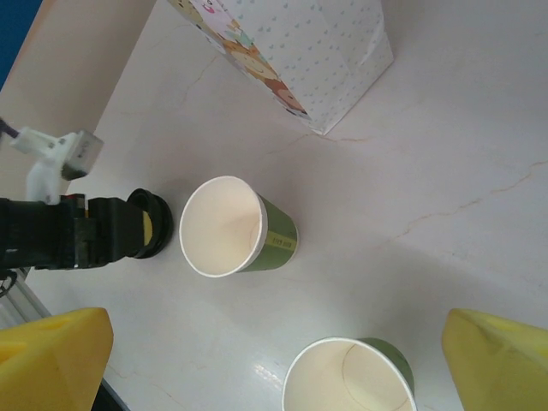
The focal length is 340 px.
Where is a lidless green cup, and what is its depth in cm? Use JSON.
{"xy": [233, 231], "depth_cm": 36.6}
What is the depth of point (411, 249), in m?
0.32
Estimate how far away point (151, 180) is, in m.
0.50
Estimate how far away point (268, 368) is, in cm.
35.4
